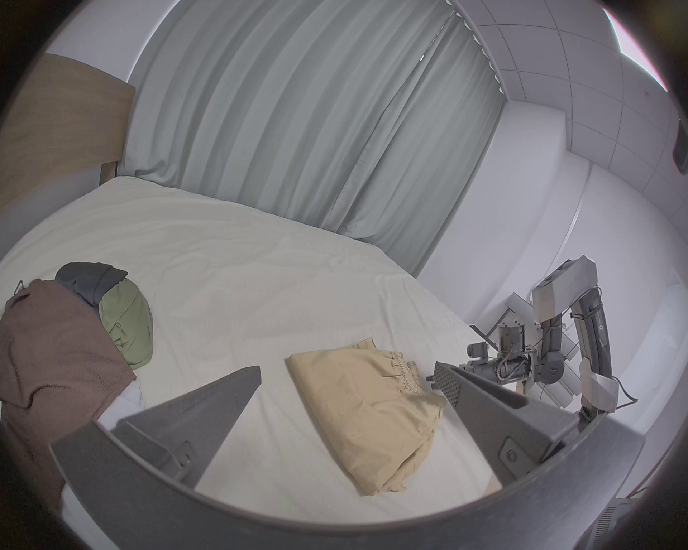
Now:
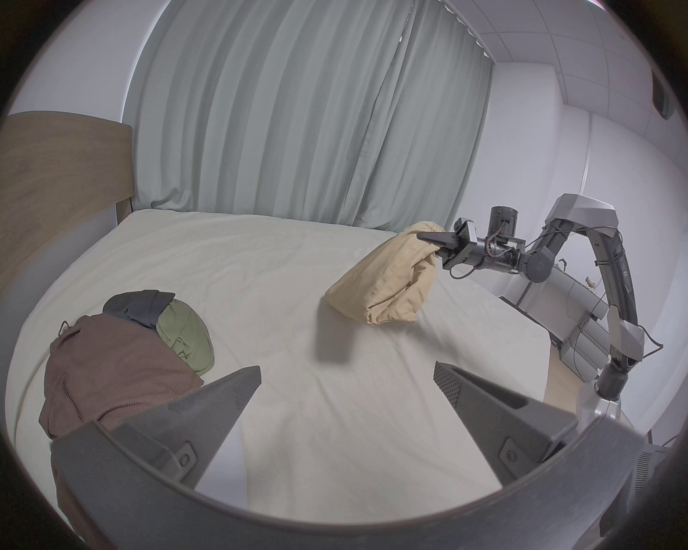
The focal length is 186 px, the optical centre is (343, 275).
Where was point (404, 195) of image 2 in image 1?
[393, 211]
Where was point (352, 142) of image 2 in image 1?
[351, 149]
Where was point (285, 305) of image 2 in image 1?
[242, 306]
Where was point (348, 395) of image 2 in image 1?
[292, 419]
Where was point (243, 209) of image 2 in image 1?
[226, 195]
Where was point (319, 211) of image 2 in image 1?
[304, 211]
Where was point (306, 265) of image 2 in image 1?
[276, 265]
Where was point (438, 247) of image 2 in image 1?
moved
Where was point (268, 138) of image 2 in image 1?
[267, 128]
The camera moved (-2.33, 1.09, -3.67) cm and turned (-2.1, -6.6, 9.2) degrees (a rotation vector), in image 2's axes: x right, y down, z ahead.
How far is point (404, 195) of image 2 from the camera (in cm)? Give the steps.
Match in image 1: (393, 211)
Lens distortion: small
Corrected for the turn = (393, 211) rotated by (2.1, 6.6, -9.2) degrees = (405, 191)
Shift in y = 191 - 195 = -4 px, too small to triangulate
Depth: about 148.7 cm
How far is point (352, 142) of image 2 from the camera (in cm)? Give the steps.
Match in image 1: (351, 149)
Lens distortion: too large to triangulate
Depth: about 111.4 cm
